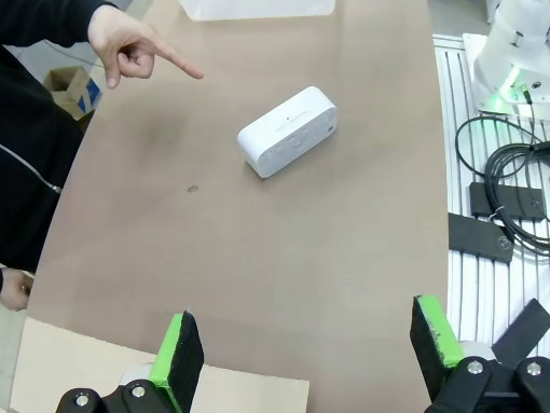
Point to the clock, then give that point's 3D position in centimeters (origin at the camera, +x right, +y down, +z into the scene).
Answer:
(287, 131), at (1.6, -9.6, 49.0)

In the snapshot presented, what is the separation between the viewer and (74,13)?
0.442 meters

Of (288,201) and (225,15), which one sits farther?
(225,15)

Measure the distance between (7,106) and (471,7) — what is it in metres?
2.296

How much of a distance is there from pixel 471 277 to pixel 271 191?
0.364m

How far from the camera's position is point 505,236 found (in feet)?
1.929

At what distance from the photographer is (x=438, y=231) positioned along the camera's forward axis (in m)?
0.481

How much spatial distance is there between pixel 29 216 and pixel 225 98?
1.341 ft

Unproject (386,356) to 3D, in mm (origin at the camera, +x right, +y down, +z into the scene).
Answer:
(132, 178, 428)

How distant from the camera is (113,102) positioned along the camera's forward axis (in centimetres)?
65.8

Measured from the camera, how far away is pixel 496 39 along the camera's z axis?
0.631 metres

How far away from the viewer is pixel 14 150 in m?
0.547

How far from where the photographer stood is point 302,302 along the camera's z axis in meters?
0.470

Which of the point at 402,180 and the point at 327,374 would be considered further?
the point at 402,180

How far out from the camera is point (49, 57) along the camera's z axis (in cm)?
185.2

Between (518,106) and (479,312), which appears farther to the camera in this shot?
(518,106)

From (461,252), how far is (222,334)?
412 millimetres

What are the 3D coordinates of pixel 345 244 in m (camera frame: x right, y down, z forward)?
(0.090, 0.048, 0.492)
